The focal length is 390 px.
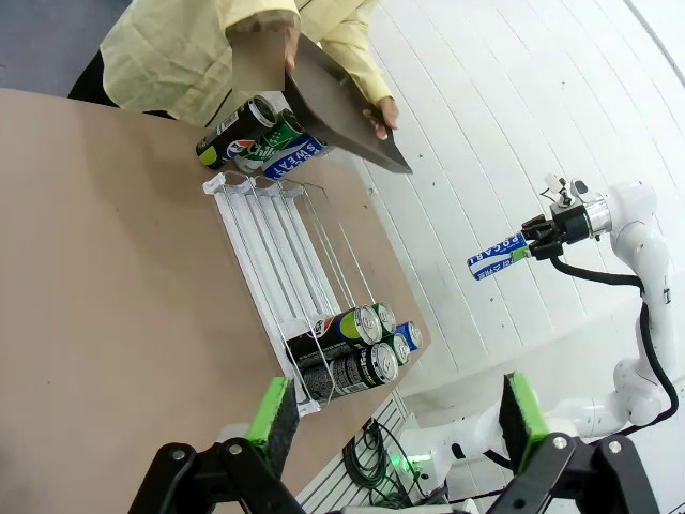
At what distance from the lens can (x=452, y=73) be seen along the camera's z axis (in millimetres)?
1853

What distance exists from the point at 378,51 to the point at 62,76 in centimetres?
169.2

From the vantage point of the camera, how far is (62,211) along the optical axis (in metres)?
0.342

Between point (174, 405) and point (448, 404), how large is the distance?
1910 mm

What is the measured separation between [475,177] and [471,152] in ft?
0.426

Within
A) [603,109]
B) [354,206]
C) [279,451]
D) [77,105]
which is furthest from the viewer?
[603,109]

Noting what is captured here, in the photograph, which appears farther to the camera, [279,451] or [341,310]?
[341,310]

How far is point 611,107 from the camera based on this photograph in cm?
149.6

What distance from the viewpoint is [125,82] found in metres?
0.561

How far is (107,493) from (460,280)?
1.858 meters

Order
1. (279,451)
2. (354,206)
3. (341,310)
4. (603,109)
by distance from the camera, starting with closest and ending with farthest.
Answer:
(279,451)
(341,310)
(354,206)
(603,109)

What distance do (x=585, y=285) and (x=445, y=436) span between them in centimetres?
119.4

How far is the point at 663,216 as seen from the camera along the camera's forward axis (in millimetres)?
1416

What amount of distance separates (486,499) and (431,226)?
1.513 meters

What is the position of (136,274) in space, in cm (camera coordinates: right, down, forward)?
(-23.6, 1.5, 40.3)

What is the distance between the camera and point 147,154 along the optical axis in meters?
0.484

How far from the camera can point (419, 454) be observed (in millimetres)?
931

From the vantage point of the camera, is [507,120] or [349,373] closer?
[349,373]

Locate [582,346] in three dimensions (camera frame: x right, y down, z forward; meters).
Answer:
(1.192, 0.419, 1.641)

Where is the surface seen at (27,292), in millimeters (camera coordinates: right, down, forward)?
(-297, 29, 280)

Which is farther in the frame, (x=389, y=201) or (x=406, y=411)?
(x=389, y=201)

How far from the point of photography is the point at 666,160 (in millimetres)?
1385

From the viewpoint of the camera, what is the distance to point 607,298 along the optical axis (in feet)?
5.168
